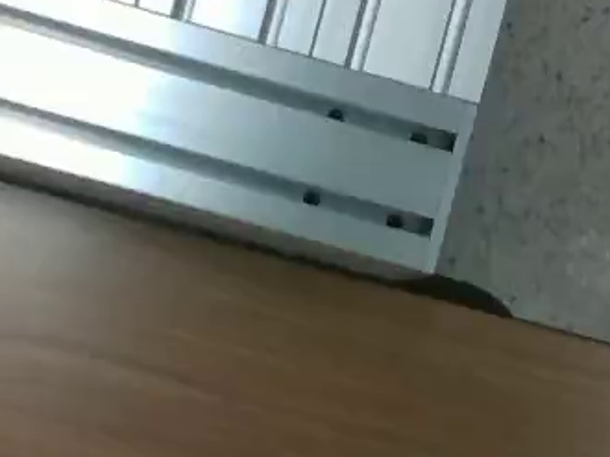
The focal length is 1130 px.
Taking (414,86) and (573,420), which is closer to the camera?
(414,86)

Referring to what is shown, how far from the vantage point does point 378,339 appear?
0.439 metres

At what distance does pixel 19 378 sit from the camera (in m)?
0.420

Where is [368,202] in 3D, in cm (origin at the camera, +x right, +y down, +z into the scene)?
(2.1, -0.9, 37.8)

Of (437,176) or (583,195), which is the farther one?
(583,195)

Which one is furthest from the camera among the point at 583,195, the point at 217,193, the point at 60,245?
the point at 583,195

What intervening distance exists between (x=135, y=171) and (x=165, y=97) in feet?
0.086

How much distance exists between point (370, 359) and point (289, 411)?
0.123ft

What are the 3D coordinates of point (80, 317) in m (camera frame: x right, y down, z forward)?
(-0.086, 0.034, 0.425)

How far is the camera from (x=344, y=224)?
14.86 inches

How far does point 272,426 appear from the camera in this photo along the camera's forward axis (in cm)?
43.1

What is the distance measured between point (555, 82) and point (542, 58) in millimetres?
29

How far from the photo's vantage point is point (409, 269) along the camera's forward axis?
0.386 metres

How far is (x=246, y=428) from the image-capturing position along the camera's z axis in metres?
0.430

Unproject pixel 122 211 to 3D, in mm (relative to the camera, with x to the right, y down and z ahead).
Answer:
(-69, -6, 428)

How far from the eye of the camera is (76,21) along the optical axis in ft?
1.214

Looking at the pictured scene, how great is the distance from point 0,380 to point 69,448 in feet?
0.120

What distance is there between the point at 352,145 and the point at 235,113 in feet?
0.131

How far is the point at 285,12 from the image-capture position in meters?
0.396

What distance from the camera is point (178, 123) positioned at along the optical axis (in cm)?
37.3

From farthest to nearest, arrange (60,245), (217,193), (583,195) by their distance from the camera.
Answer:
(583,195)
(60,245)
(217,193)

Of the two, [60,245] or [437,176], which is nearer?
[437,176]

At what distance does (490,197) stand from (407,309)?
0.798 meters
